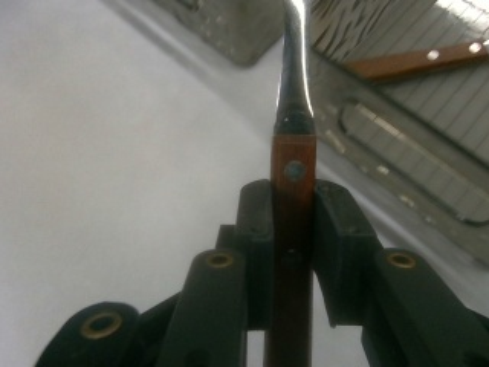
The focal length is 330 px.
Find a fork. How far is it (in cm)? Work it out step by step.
Position in the image: (292, 153)
Opposite edges: (270, 183), (313, 184)
Apparent size = sqrt((313 - 270)**2 + (184 - 183)**2) = 43 px
True size ~ 1.1 cm
Depth = focal length * true size / apparent size = 330 * 1.1 / 43 = 8.4 cm
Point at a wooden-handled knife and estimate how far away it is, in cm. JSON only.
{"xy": [459, 52], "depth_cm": 20.8}
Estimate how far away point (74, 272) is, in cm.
19.6
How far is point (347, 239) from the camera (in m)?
0.07
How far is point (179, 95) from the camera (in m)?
0.23
